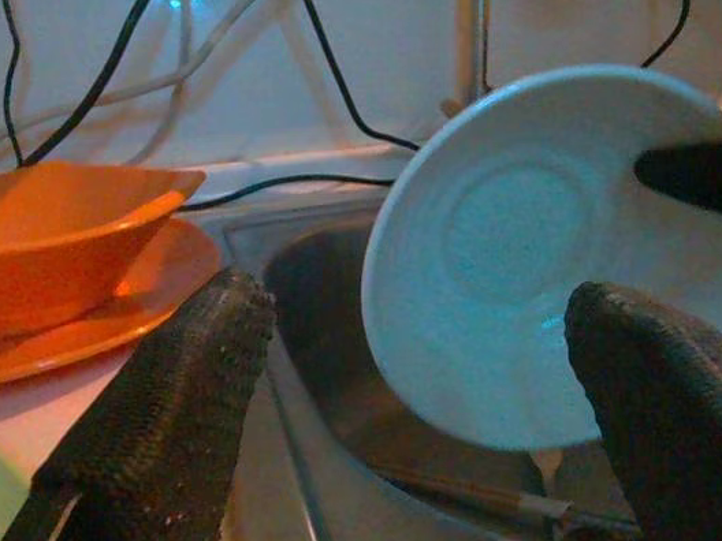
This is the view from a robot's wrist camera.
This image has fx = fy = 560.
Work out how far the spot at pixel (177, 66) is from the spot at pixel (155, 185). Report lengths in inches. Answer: 6.6 inches
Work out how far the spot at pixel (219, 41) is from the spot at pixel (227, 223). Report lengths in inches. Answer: 6.4 inches
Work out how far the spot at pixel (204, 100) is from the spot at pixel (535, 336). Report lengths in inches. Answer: 14.9 inches
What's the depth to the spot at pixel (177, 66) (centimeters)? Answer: 47.1 centimeters
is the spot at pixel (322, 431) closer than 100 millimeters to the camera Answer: Nope
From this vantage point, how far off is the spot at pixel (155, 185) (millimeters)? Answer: 357 millimeters
